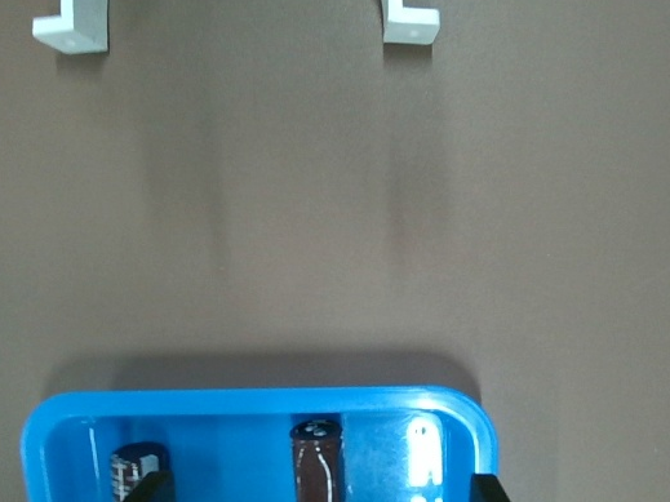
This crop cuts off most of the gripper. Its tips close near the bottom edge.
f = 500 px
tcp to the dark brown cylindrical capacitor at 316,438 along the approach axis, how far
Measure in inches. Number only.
4.2
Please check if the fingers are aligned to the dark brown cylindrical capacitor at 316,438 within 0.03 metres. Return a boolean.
true
